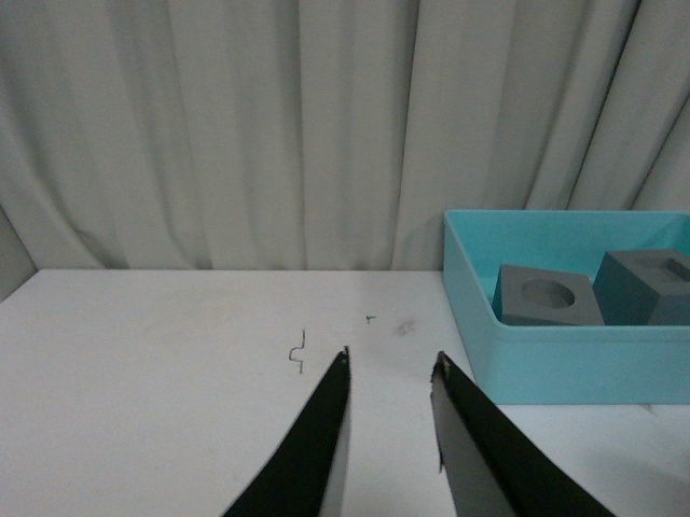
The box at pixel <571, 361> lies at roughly 37.3 centimeters from the camera.
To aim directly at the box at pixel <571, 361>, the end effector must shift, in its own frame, down.
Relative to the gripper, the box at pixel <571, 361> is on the right.
